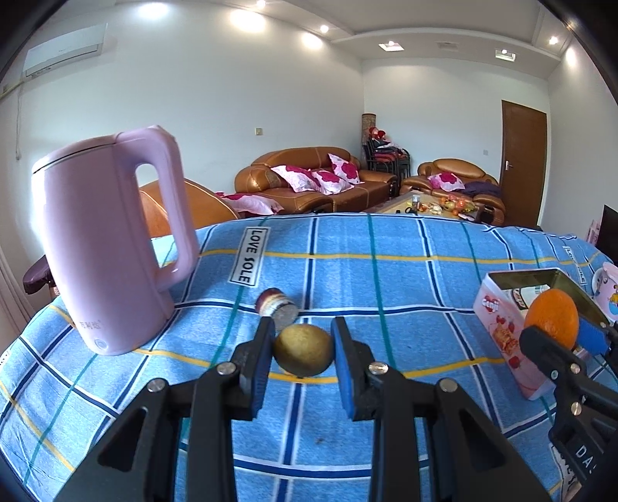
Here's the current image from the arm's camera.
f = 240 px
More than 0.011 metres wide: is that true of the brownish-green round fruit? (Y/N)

Y.

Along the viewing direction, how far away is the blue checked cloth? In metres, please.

0.265 metres.

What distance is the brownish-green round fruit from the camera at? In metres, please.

0.099 metres.

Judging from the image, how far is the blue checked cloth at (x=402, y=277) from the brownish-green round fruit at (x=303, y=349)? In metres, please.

0.205 metres.

